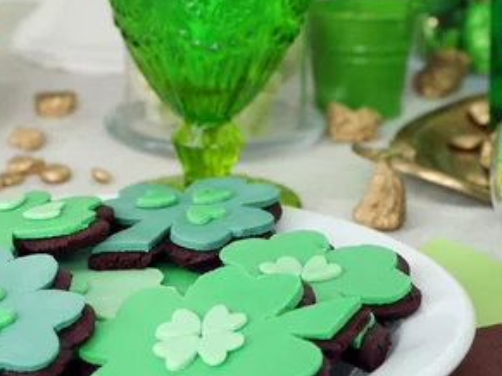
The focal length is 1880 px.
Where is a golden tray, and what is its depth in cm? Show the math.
Location: (435, 150)
Edges: (354, 144), (487, 173)
Size in pixels = sqrt((487 - 354)^2 + (173 - 144)^2) = 136 px
Real size: about 6.2 cm
Distance from the camera = focal length * real size / size in pixels = 1880 * 6.2 / 136 = 85.7 cm
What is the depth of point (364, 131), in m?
0.924
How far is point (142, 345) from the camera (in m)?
0.606
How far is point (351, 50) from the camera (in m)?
0.957
